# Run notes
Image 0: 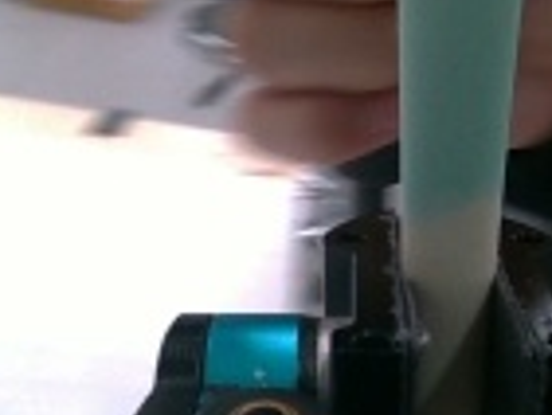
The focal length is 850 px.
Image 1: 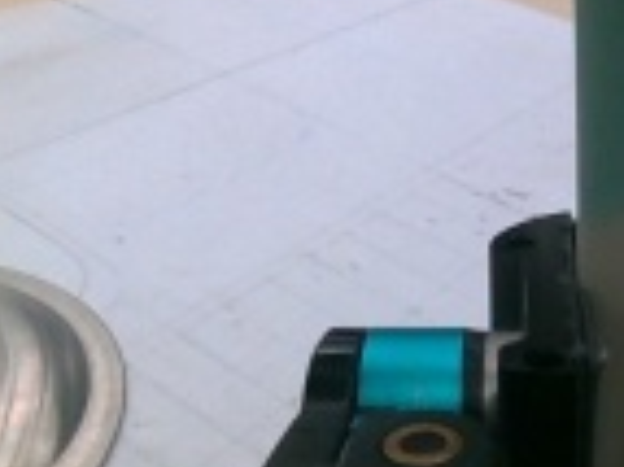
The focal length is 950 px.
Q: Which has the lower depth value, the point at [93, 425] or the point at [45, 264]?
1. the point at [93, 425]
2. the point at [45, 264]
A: 1
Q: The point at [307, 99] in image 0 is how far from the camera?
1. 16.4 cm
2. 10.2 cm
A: 1
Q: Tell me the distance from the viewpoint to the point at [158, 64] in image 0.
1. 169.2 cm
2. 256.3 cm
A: 2
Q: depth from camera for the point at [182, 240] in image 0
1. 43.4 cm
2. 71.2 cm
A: 1
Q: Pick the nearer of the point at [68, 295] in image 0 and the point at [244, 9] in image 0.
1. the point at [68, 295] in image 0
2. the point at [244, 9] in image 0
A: 2
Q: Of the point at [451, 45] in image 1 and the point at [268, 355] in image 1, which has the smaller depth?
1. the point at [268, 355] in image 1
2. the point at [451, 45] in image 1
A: 1
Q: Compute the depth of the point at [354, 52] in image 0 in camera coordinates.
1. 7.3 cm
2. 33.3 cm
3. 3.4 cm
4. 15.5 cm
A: 4
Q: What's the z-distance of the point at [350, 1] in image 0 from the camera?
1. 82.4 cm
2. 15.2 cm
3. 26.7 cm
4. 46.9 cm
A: 2
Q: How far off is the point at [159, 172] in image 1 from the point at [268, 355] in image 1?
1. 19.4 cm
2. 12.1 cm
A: 2
